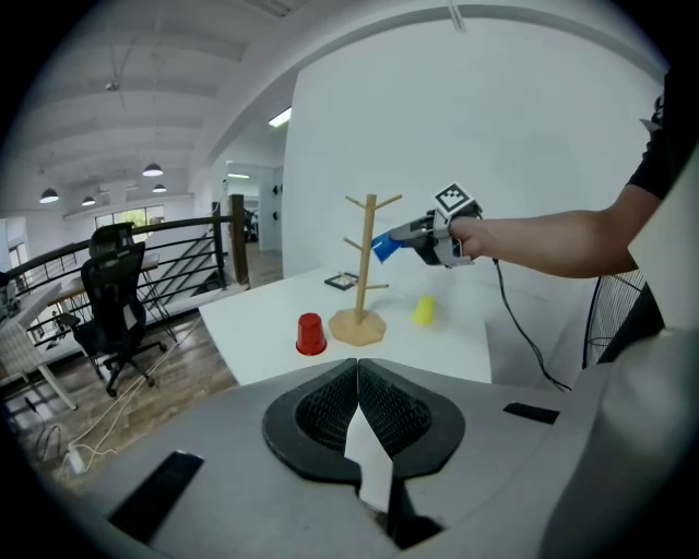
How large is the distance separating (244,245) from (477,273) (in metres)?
2.303

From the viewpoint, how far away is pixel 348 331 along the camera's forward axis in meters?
0.420

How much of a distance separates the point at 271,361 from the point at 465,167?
780 millimetres

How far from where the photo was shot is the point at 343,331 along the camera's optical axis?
418mm

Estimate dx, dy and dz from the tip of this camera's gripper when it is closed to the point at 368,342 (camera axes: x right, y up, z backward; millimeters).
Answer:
(31, -103, -280)

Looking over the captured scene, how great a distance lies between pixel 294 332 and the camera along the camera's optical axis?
40.5 centimetres

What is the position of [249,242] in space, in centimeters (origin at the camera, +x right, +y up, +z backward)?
(-311.2, 107.8, -448.1)

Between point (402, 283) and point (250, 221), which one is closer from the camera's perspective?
point (402, 283)

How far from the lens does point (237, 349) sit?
1.047ft

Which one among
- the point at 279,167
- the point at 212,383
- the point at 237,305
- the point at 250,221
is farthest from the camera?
the point at 250,221

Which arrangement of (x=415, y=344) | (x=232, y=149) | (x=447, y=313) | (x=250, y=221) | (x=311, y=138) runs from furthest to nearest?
(x=250, y=221)
(x=232, y=149)
(x=311, y=138)
(x=447, y=313)
(x=415, y=344)

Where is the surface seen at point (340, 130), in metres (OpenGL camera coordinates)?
(-0.060, 0.716, -0.641)

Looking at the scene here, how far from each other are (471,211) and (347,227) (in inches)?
22.01

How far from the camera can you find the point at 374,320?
0.472 meters

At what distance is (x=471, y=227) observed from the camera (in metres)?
0.263

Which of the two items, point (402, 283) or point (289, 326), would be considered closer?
point (289, 326)

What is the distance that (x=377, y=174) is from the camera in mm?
611

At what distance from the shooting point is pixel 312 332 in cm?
33.5

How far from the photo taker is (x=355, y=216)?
0.721 m

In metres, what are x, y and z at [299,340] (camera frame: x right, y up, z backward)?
(-0.116, -0.136, -0.342)

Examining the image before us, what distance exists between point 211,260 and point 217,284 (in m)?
0.481

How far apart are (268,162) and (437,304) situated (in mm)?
4797

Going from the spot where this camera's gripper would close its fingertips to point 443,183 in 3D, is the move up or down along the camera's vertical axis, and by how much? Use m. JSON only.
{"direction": "up", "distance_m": 0.380}

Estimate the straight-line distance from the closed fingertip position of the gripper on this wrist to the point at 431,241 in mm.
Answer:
319

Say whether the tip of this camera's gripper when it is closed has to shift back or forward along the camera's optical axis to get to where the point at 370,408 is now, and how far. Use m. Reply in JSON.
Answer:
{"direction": "back", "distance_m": 0.022}

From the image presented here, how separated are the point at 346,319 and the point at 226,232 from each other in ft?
13.854

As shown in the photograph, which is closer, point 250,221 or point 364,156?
point 364,156
